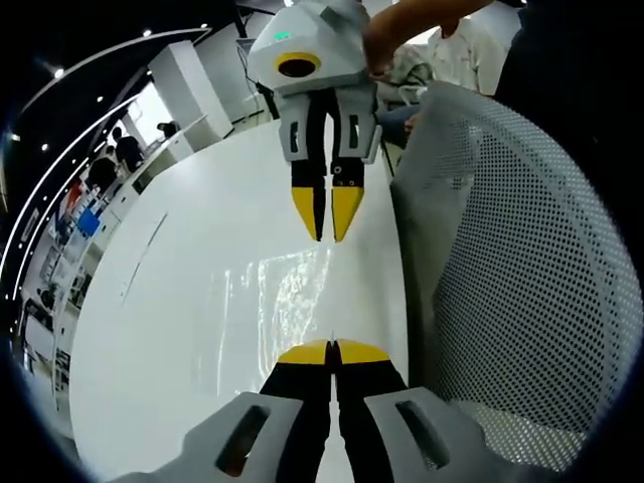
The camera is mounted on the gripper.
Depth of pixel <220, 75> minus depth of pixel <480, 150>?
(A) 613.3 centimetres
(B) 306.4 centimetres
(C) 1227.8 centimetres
B
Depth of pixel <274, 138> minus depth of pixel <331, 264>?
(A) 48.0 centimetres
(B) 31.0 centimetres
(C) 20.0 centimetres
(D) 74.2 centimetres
B
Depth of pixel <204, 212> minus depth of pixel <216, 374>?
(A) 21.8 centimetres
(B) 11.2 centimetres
A
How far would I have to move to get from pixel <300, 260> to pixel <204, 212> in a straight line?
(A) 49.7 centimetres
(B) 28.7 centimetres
B
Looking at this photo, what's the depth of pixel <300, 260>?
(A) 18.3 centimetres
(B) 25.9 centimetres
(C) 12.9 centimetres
B
